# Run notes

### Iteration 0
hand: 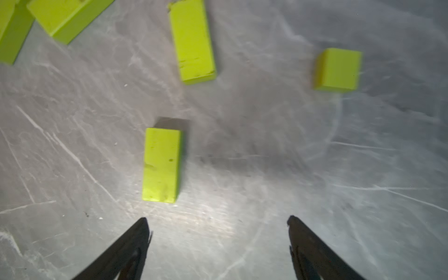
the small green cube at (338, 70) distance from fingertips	0.150 meters.

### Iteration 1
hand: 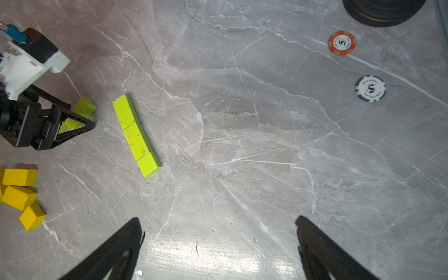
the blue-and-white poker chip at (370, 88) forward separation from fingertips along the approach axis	0.187 meters.

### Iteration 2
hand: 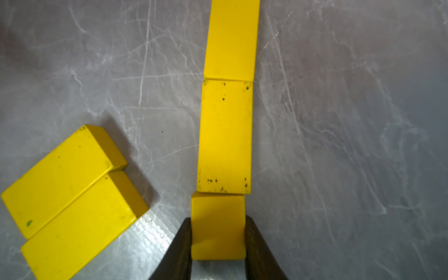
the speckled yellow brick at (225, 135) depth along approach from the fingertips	0.020 meters.
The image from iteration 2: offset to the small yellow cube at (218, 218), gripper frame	Left by 0.001 meters, then up by 0.011 meters, then back by 0.004 meters.

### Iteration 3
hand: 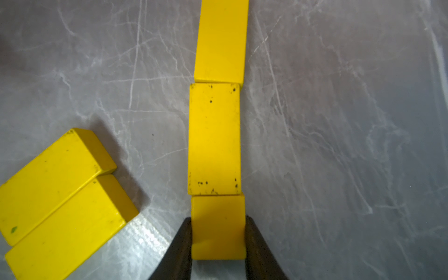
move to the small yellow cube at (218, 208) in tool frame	Left by 0.001 meters, then up by 0.015 meters, then back by 0.001 meters.
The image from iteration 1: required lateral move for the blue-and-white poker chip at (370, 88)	Right.
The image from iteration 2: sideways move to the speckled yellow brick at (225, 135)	Right by 0.003 meters.
